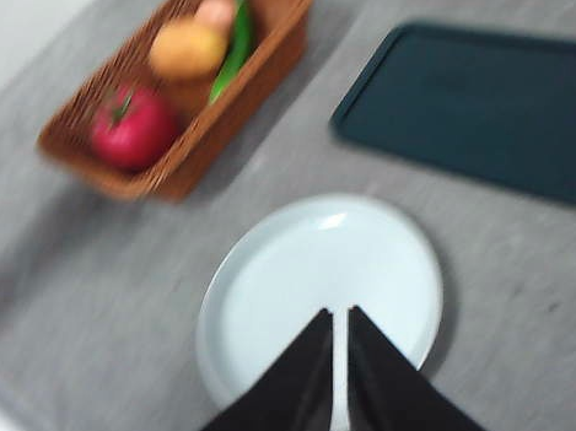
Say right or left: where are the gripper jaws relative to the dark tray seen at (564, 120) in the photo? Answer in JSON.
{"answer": "left"}

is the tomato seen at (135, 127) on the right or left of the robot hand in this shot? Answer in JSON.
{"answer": "left"}

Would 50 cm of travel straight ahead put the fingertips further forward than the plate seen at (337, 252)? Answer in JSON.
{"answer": true}

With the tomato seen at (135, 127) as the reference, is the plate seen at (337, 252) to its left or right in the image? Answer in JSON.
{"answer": "right"}

